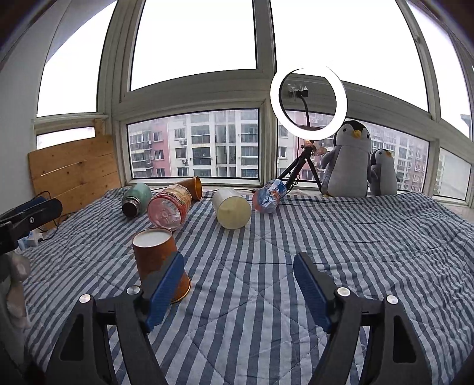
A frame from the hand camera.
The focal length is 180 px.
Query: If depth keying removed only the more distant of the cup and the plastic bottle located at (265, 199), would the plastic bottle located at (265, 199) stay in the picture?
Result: no
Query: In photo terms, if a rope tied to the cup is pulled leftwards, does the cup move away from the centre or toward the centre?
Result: away from the centre
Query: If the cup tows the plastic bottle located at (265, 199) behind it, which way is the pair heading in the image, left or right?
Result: left
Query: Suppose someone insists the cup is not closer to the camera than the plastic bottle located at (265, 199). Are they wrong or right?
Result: wrong
